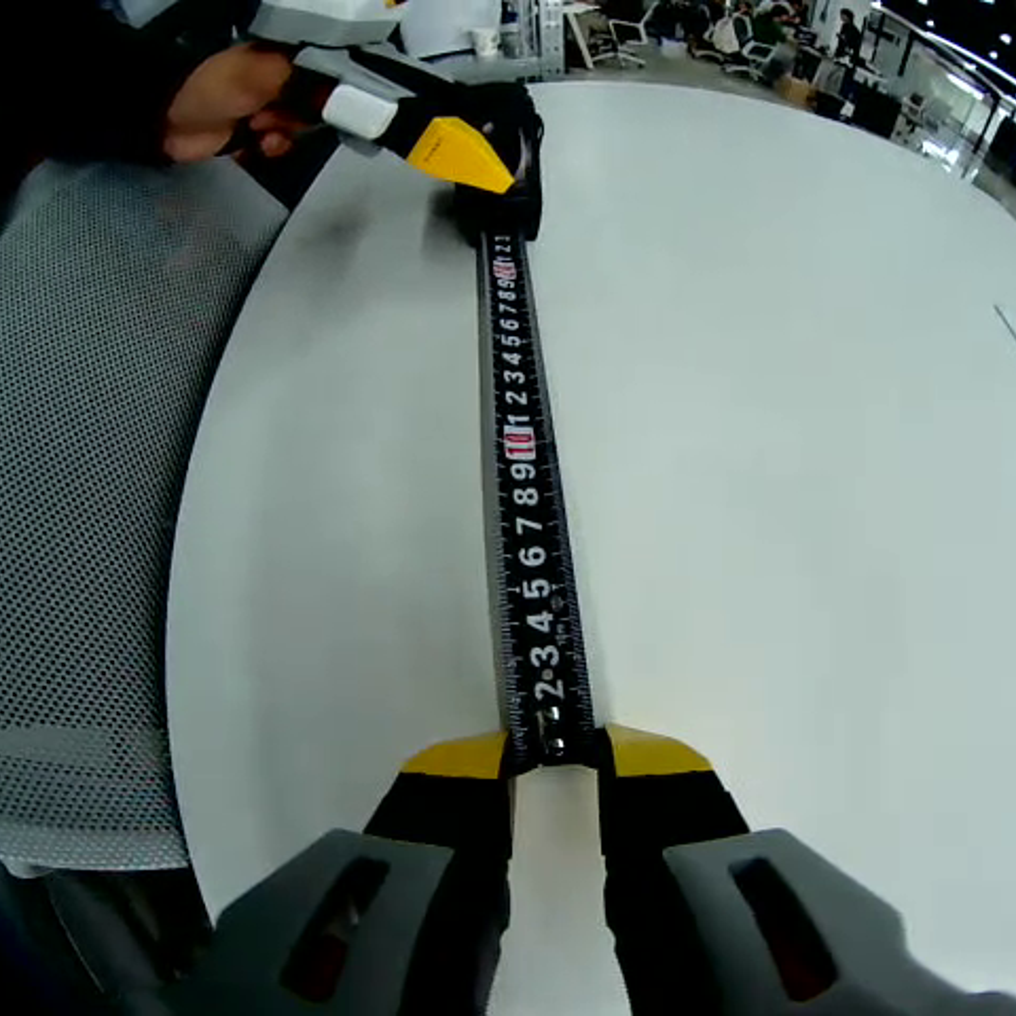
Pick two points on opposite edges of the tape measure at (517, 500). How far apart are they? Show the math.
True size ≈ 2.3 cm
Endpoints: (489, 504), (562, 496)
Size in the image = sqrt((562 - 489)^2 + (504 - 496)^2) = 73 px
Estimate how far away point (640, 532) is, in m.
0.148
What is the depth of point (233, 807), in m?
0.115
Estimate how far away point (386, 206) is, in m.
0.240
